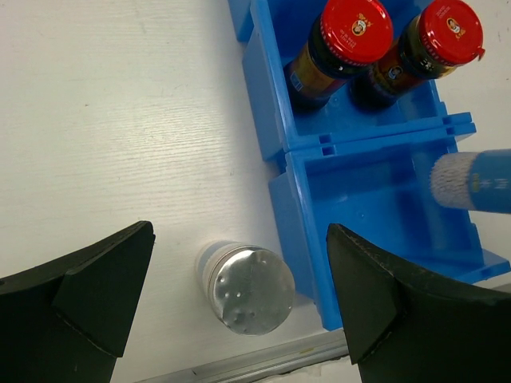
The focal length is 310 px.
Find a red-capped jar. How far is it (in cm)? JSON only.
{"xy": [350, 37], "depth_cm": 25.8}
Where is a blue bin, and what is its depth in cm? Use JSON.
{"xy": [368, 185], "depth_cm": 40.1}
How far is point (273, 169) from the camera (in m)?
0.375
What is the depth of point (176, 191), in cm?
34.7
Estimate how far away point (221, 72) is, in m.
0.373
